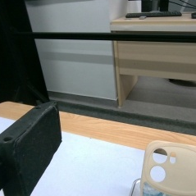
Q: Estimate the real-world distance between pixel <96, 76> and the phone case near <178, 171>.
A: approx. 1.42 m
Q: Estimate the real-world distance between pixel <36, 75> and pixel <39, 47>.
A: approx. 0.32 m
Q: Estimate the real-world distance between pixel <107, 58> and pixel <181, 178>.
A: approx. 1.32 m
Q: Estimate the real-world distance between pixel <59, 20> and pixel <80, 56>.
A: approx. 0.32 m
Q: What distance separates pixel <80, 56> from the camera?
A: approx. 1.55 m
